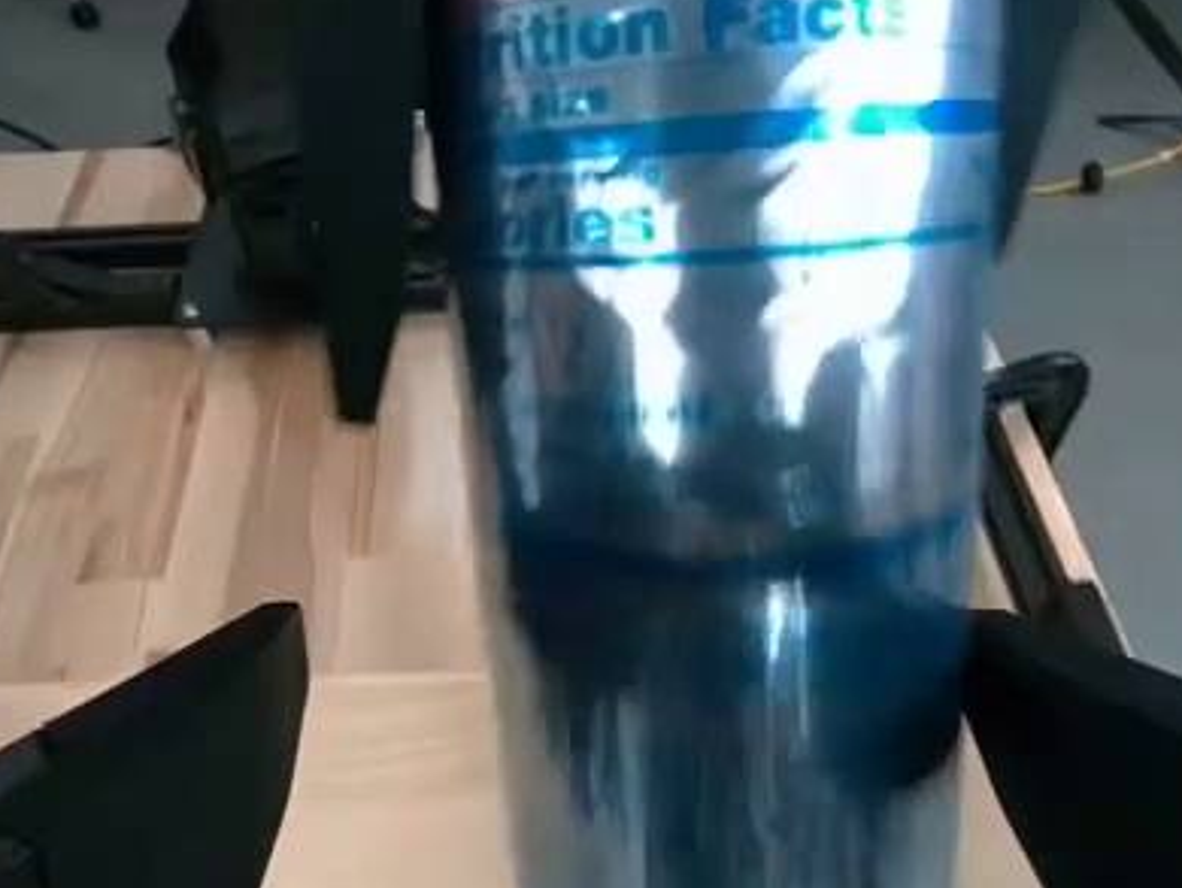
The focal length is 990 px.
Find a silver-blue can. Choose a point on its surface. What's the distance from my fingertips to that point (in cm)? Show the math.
Where the fingertips would meet: at (660, 640), depth ≈ 10.9 cm
Silver-blue can: at (716, 125), depth ≈ 7.3 cm
Forward = object depth − fingertip depth = 7.3 − 10.9 = -3.6 cm
Right of the fingertips ≈ 0.1 cm
Down from the fingertips ≈ -4.4 cm
Total distance = √(forward² + right² + down²) = √((-3.6)² + 0.1² + (-4.4)²) = 5.7 cm
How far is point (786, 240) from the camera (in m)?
0.075
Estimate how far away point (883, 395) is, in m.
0.081
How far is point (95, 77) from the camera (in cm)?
232.5
